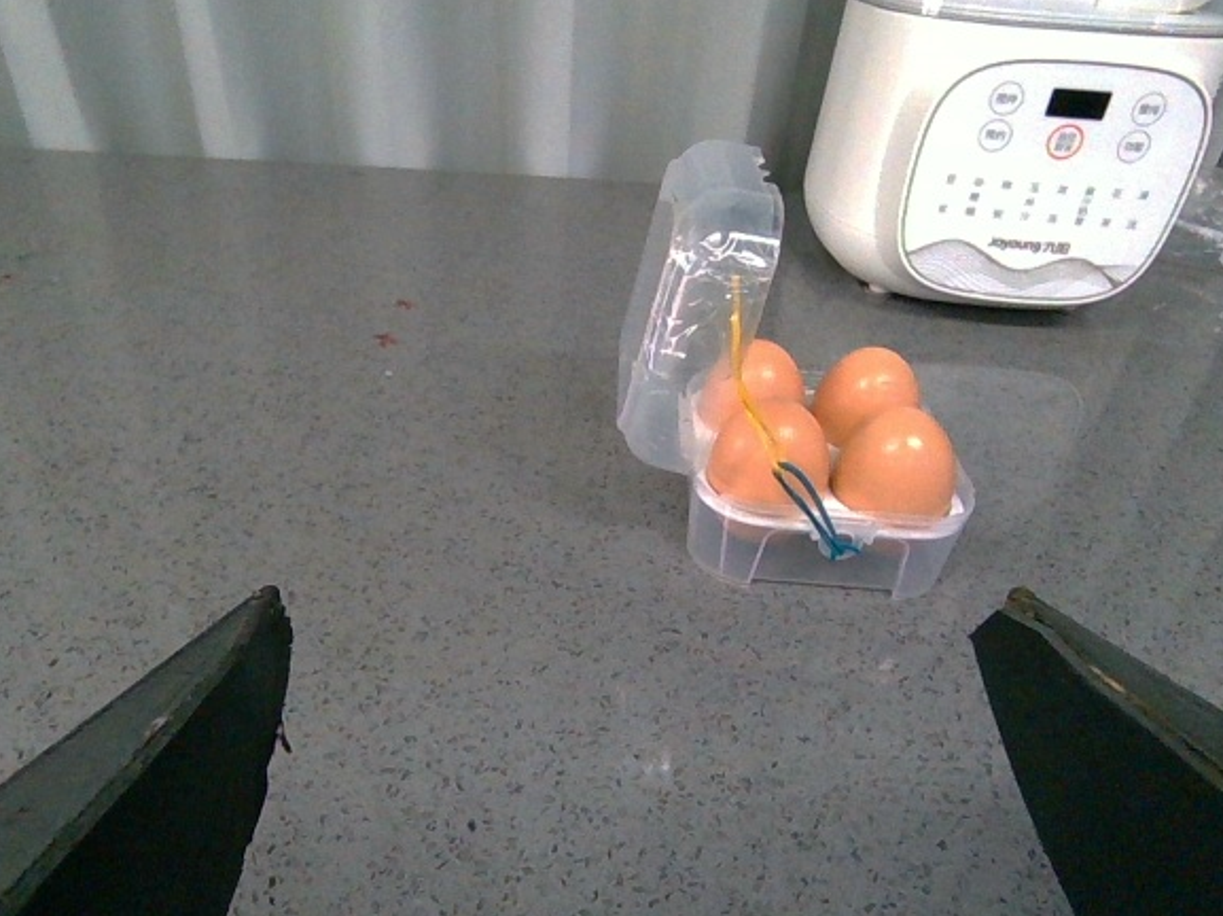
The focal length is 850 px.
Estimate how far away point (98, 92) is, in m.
0.72
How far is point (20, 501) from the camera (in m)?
0.33
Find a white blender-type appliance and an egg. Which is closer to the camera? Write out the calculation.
White blender-type appliance: pixel (1014, 132), depth ≈ 46.0 cm
Egg: pixel (895, 465), depth ≈ 29.1 cm
Depths: 29.1 < 46.0
Closer: egg
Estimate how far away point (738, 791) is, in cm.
23.8
